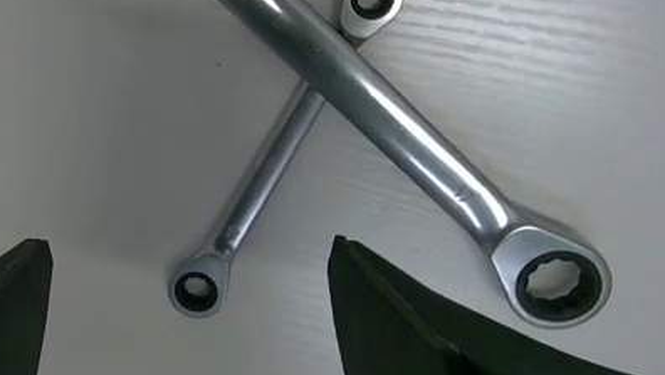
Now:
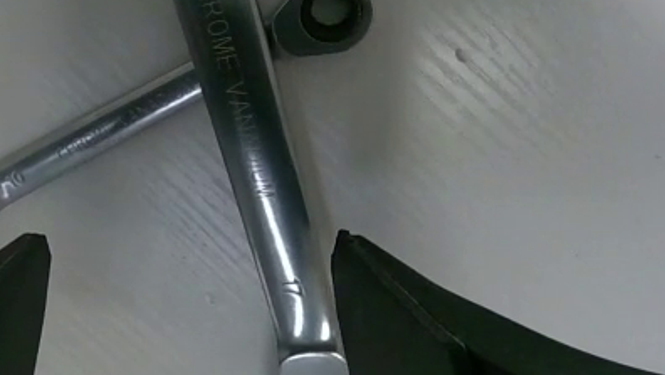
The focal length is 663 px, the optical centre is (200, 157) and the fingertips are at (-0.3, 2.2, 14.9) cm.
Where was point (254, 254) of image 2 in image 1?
[421, 189]
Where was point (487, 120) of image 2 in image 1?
[523, 4]
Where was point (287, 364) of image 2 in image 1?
[496, 256]
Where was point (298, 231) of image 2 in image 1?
[440, 151]
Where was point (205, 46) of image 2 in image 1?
[307, 63]
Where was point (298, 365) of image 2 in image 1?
[505, 252]
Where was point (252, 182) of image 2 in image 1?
[386, 139]
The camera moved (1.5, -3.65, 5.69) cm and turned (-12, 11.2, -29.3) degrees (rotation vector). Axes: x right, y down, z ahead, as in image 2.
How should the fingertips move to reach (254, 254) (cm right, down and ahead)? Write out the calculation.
Match in image 1: (421, 189)
Lens distortion: small
Corrected for the turn = (421, 189) rotated by (12, -11.2, 29.3) degrees = (281, 125)
Parallax in y = 125 − 254 = -129 px
Pixels from centre = 125 − 157 = -32 px
Depth = (focal length × move down − pixels from centre × move ahead) ÷ parallax = (663 × (-3.65) − (-32) × 5.69) ÷ (-129) = (-2419.95 − (-182.08)) ÷ (-129) = -2237.87 ÷ (-129) = 17.3 cm
Right of the camera = (x − centre x) × depth ÷ focal length = (254 − 200) × 17.3 ÷ 663 = 1.4 cm
Down from the camera = (y − centre y) × depth ÷ focal length = (254 − 157) × 17.3 ÷ 663 = 2.5 cm
Offset = (right, down, depth) − fingertips = (1.4, 2.5, 17.3) − (-0.3, 2.2, 14.9) = (1.7, 0.3, 2.4) cm
Between the fingers? no
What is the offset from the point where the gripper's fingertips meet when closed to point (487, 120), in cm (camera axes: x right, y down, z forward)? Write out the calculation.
Match in image 1: (523, 4)
Lens distortion: small
Corrected for the turn = (523, 4) rotated by (12, -11.2, 29.3) degrees = (455, 19)
Parallax in y = 19 − 120 = -101 px
Pixels from centre = 19 − 157 = -138 px
Depth = (focal length × move down − pixels from centre × move ahead) ÷ parallax = (663 × (-3.65) − (-138) × 5.69) ÷ (-101) = (-2419.95 − (-785.22)) ÷ (-101) = -1634.73 ÷ (-101) = 16.2 cm
Right of the camera = (x − centre x) × depth ÷ focal length = (487 − 200) × 16.2 ÷ 663 = 7.0 cm
Down from the camera = (y − centre y) × depth ÷ focal length = (120 − 157) × 16.2 ÷ 663 = -0.9 cm
Offset = (right, down, depth) − fingertips = (7.0, -0.9, 16.2) − (-0.3, 2.2, 14.9) = (7.3, -3.1, 1.3) cm
Between the fingers? no
